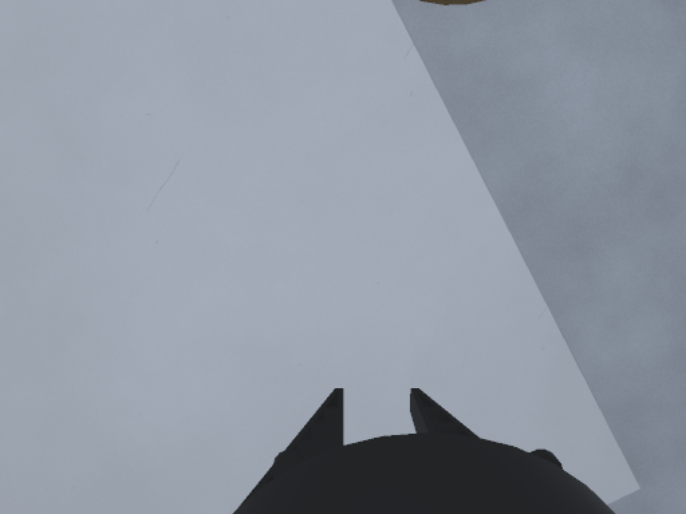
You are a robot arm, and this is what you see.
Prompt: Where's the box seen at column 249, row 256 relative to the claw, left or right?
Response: left

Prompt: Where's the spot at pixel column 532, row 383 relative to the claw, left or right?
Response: right

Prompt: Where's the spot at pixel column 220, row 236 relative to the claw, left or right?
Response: left

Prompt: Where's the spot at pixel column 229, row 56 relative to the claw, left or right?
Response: left

